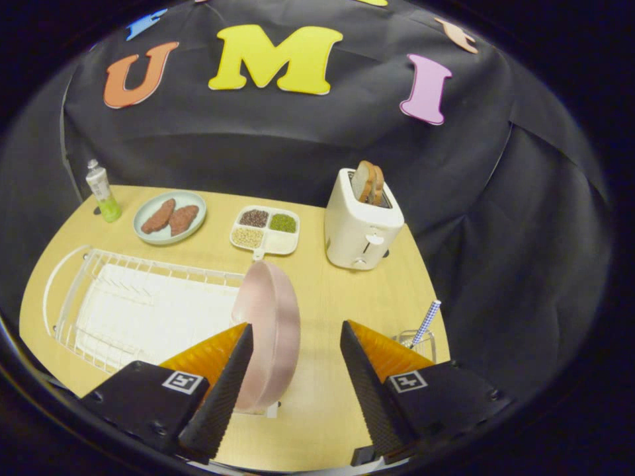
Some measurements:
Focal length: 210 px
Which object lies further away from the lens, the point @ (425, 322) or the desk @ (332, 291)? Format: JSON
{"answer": "desk"}
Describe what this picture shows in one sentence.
A two-jawed gripper is over a light wooden table with a toaster, a pink pan, a white wire rack, a plate of brown food and a divided dish, in front of a black cloth with colourful letters.
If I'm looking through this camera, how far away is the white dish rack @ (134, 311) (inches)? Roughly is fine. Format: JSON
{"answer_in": 10}
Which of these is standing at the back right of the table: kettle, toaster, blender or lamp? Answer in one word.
Toaster
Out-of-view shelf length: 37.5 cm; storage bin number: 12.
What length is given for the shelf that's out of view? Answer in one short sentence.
The shelf's length is given as 37.5 cm.
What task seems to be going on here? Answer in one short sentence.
The gripper seems to be handling a pink pan near the white rack.
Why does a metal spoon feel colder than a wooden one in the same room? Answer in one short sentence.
Metal conducts heat away from your hand faster than wood does.
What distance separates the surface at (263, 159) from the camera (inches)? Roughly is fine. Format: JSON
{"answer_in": 24}
